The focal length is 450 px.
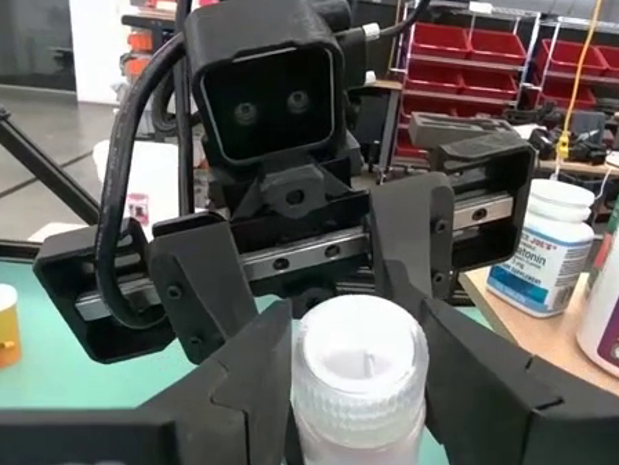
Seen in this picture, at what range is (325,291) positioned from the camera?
181 mm

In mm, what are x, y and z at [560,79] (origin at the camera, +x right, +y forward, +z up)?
(2196, 3902, 1336)

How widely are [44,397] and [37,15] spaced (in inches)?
220.36

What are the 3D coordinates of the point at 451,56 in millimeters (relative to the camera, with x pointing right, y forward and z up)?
(1216, 3842, 1510)

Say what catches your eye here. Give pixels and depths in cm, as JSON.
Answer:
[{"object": "cap", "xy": [357, 363], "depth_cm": 9.6}]

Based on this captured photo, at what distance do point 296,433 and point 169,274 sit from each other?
0.067 meters

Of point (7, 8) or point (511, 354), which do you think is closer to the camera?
point (511, 354)

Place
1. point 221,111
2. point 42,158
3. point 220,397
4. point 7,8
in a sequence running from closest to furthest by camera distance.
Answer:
point 220,397
point 221,111
point 42,158
point 7,8

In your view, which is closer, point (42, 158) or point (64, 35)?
point (42, 158)

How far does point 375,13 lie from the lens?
13.095ft

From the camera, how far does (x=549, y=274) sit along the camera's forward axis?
11.05 inches

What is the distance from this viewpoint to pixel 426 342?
0.096 metres

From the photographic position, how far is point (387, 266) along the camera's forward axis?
5.40 inches

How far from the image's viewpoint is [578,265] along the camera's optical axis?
27.9cm

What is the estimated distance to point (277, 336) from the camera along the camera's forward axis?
0.082 metres

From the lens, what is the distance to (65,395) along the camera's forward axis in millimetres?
378

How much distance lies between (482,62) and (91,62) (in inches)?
154.64

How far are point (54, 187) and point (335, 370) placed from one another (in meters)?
0.515
